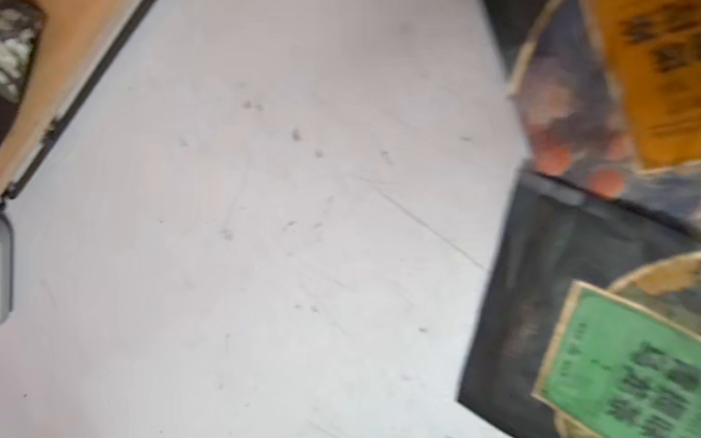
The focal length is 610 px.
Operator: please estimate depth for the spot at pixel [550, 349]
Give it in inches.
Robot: 6.7 in
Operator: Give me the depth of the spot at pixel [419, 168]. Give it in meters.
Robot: 0.173 m
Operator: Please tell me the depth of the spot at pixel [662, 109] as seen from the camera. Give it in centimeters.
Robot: 13.1 cm
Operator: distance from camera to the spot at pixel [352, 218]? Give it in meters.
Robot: 0.194 m
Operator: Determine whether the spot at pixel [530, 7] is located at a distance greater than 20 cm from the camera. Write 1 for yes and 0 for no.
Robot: 0
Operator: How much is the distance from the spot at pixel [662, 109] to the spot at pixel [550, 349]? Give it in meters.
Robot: 0.067 m
